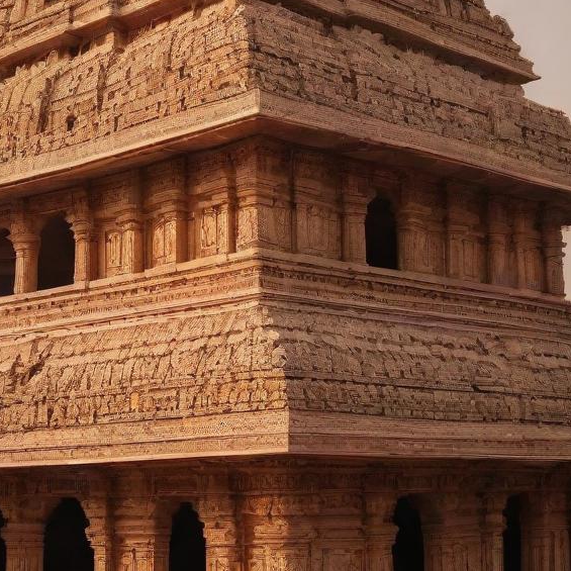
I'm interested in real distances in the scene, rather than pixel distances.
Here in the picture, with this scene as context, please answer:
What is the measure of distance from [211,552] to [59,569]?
16.6 ft

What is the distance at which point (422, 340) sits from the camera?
689 inches

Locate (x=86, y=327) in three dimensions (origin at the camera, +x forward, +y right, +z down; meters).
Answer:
(18.54, -2.66, 0.57)

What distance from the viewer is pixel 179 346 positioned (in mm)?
16167

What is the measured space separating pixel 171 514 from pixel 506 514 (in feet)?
17.0

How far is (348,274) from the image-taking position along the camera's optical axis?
709 inches

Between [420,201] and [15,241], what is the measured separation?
594cm

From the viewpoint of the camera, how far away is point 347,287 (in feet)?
59.1

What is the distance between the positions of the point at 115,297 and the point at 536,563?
260 inches

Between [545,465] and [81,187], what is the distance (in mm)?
7300

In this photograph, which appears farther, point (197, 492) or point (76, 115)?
point (76, 115)

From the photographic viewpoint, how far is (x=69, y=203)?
19632 millimetres

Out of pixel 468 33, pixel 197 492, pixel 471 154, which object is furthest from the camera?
pixel 468 33

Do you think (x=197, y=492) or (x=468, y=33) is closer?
(x=197, y=492)

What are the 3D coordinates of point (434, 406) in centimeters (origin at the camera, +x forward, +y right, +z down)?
(1632, 171, 140)

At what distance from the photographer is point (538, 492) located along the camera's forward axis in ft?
61.9

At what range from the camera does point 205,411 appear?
49.8 ft

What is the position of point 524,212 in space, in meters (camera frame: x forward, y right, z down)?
(21.09, 3.58, -1.10)

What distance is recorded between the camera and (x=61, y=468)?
17.1 meters

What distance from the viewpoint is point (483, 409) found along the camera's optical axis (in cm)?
1694

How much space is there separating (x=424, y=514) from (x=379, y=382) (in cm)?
254

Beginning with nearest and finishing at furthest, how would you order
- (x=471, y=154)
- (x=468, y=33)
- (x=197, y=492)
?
1. (x=197, y=492)
2. (x=471, y=154)
3. (x=468, y=33)

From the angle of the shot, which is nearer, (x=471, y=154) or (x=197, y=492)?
(x=197, y=492)
